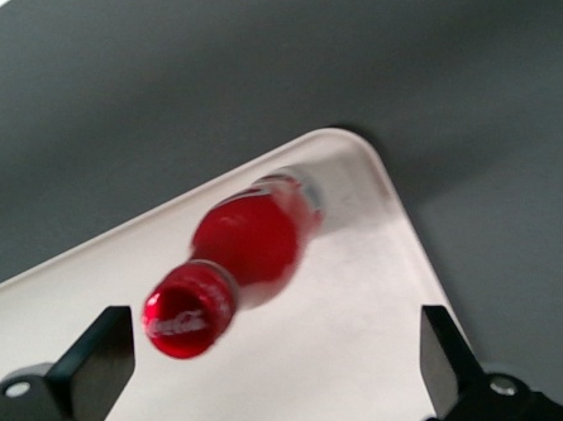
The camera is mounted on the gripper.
Jaw opening for the red cap at column 190, row 309 (centimeters)?
3.1 cm
Is the bottle at column 249, row 242 or the red cap at column 190, row 309 the nearer one?
the red cap
